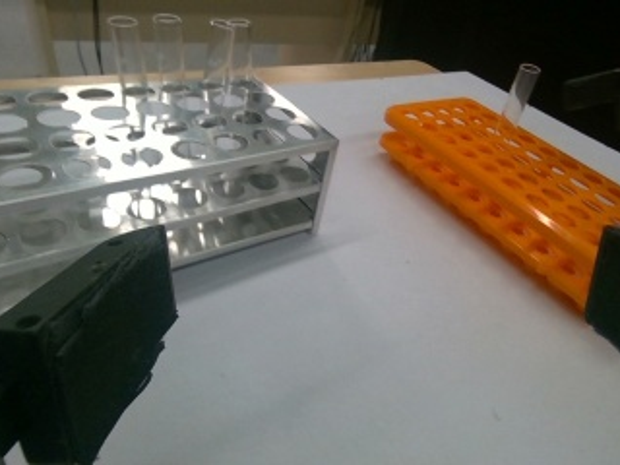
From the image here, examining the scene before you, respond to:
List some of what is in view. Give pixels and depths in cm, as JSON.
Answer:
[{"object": "metal rack", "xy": [70, 165], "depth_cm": 19.2}]

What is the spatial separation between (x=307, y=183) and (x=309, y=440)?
5.75 inches

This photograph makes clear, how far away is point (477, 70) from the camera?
4.401 feet

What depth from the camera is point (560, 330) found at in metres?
0.266

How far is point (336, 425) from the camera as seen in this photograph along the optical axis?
0.641ft

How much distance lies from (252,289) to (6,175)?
12.9 cm

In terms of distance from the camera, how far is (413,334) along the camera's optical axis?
0.245 m

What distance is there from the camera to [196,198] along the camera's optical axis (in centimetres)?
23.3

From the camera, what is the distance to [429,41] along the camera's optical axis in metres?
1.439

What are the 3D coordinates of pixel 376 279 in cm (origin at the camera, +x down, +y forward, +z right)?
(3.1, 27.5, 4.4)

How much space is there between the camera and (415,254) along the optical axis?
0.986ft

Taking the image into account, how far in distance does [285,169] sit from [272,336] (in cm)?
10.3

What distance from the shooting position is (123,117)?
0.230 m

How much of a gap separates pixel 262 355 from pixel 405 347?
8.1 cm

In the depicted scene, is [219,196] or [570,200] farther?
[570,200]

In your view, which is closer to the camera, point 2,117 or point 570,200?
point 2,117

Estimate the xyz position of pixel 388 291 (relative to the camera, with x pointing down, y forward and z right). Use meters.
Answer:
(0.038, 0.268, 0.051)

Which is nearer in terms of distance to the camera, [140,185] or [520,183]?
[140,185]
